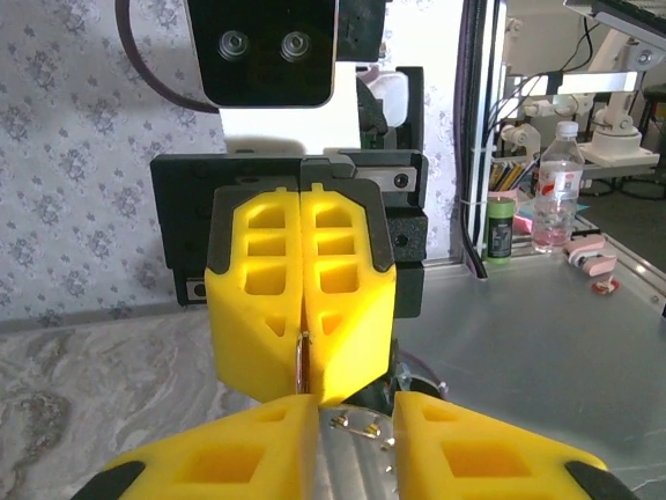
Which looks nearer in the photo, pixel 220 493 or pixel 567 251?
pixel 220 493

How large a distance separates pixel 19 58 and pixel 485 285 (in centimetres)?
73.5

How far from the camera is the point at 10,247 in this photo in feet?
2.323

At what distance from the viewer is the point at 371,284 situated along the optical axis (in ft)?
0.388

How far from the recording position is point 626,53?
2.203 ft

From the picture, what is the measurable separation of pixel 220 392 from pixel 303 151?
451 mm

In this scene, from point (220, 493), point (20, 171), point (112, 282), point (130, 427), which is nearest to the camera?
point (220, 493)

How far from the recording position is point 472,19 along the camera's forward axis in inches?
24.02

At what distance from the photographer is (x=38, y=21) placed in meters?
0.581

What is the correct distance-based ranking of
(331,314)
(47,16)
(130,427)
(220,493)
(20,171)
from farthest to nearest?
(20,171)
(47,16)
(130,427)
(331,314)
(220,493)

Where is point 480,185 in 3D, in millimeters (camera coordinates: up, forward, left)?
(102, 716, -235)

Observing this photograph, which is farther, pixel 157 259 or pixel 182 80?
pixel 157 259

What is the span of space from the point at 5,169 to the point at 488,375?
72.2cm

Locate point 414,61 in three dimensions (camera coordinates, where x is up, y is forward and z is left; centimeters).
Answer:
(27.3, 65.4, -11.9)

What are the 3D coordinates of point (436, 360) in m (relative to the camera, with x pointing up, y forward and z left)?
(-0.142, 0.581, -0.133)

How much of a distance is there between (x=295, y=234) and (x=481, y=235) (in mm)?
682

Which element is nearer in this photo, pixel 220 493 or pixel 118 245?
pixel 220 493

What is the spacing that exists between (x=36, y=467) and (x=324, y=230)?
1.701ft

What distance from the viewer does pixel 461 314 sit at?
0.664 m

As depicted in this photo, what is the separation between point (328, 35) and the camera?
0.134 meters

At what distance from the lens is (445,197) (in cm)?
75.7

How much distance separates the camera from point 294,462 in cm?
6.7

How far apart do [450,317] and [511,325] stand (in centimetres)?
8.5
